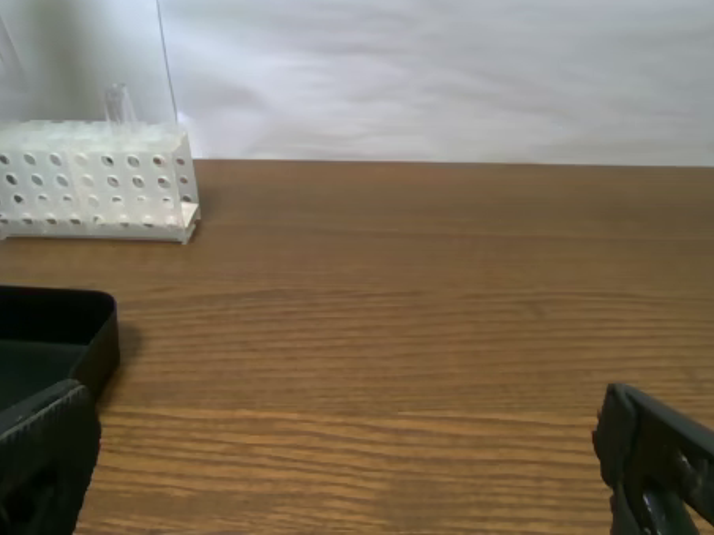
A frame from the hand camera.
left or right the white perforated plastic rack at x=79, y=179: left
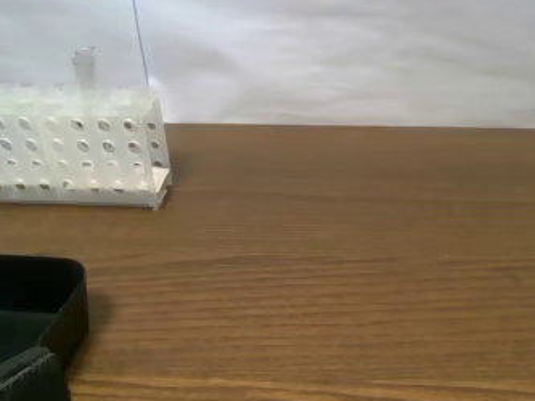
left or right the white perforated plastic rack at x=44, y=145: left
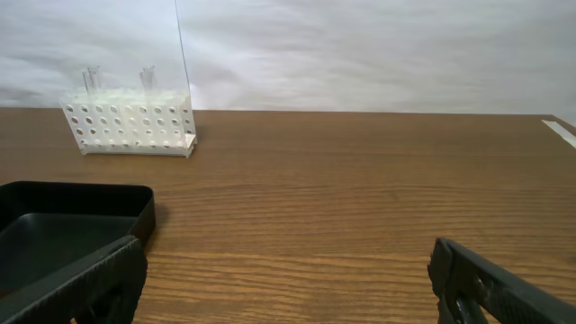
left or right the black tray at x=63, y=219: left
